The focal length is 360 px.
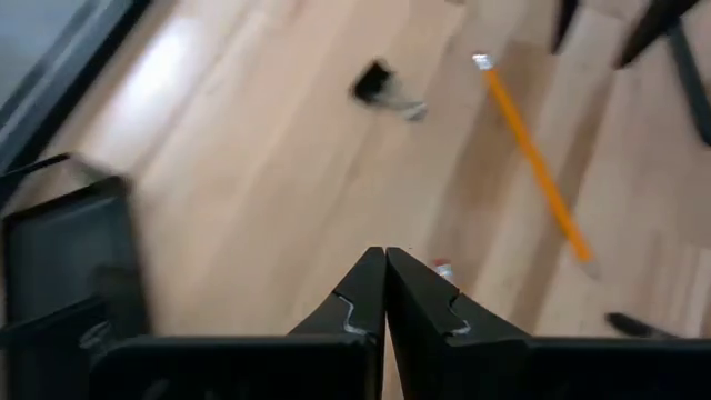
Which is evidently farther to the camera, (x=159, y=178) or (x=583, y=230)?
(x=159, y=178)

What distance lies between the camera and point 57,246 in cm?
27.4

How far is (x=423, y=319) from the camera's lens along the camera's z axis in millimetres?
66

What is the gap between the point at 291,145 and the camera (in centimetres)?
28.8

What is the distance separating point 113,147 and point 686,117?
45.5 centimetres

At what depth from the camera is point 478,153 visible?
0.273 meters

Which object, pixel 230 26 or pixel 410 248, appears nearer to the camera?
pixel 410 248

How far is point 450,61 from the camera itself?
0.299 meters

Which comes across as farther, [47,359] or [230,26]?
[230,26]

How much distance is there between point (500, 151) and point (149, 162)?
28.1 cm

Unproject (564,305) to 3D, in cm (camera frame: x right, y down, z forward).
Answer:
(13.7, 6.7, 23.6)

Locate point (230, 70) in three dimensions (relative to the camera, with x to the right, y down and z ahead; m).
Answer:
(-0.112, -0.117, 0.315)

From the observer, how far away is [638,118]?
0.270m

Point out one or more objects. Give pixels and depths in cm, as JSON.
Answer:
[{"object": "organizer", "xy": [67, 256], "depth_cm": 27.1}]

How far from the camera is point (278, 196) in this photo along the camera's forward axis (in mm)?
276

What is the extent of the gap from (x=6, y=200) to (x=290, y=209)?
0.240 meters

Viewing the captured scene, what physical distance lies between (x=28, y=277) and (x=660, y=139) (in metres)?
0.485

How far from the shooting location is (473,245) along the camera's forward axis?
25.3cm
